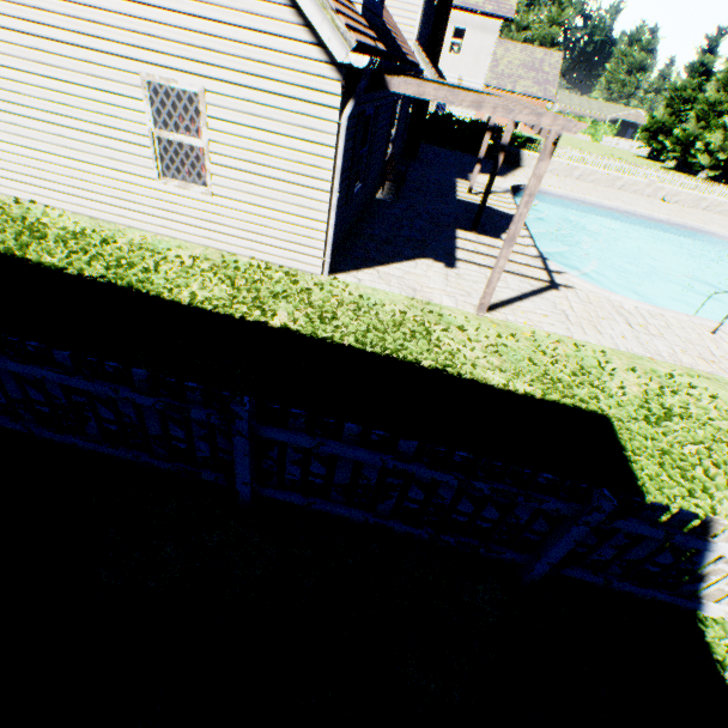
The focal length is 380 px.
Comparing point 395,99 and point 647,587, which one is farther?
point 395,99

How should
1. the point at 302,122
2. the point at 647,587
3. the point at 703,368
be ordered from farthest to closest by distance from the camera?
the point at 703,368
the point at 302,122
the point at 647,587

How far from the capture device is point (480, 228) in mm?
11712

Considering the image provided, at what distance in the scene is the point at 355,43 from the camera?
4.85 m

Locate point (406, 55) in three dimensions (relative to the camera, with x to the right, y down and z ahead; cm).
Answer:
(110, -797, 1004)

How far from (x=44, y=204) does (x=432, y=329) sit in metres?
7.87

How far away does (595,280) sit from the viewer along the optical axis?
17.3 m

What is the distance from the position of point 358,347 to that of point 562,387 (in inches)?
129

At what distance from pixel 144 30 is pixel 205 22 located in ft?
3.20

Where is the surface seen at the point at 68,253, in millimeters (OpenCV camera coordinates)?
(-4763, -1780, 6289)

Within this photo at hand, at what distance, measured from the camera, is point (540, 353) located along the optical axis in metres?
6.67

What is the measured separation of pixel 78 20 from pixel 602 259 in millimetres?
22010

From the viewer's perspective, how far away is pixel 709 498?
15.3 feet

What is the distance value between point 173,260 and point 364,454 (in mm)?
5707

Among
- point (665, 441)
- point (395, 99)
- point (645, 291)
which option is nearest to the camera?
point (665, 441)

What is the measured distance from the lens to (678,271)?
19.8 metres

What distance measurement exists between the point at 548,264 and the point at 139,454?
10.2m

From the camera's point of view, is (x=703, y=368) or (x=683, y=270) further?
(x=683, y=270)

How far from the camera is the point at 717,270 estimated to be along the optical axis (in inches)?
744

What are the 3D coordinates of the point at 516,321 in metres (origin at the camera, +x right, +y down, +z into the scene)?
(2.93, -0.81, 7.34)

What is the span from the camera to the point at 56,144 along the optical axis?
6856 millimetres

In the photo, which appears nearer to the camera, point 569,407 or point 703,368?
point 569,407

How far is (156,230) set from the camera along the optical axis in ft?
24.5
